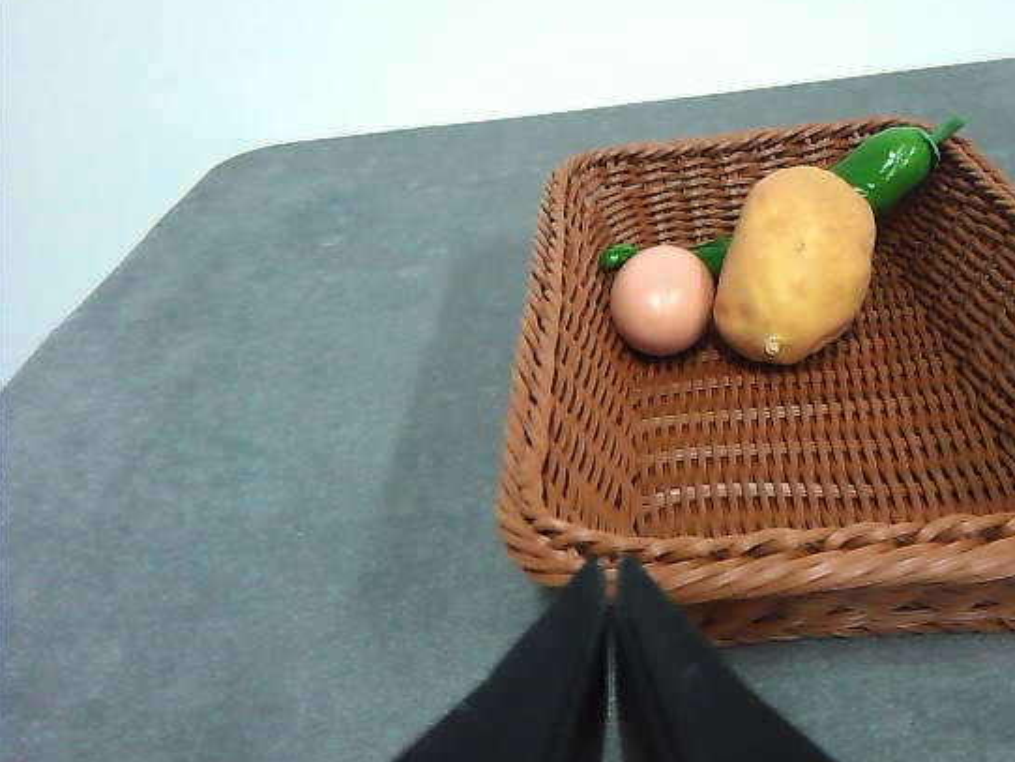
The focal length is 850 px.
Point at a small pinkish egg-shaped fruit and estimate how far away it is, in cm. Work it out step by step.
Pixel: (663, 300)
Endpoints: (662, 246), (662, 356)
Apparent size = 356 − 246 = 110 px
True size ≈ 4.7 cm
Distance from the camera = focal length × true size ÷ apparent size = 850 × 4.7 ÷ 110 = 36.3 cm
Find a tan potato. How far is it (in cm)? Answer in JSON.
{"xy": [794, 266], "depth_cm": 31.0}
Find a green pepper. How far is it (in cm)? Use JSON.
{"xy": [882, 161], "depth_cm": 38.6}
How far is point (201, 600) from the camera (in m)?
0.286
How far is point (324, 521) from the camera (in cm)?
31.2
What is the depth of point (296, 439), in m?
0.357
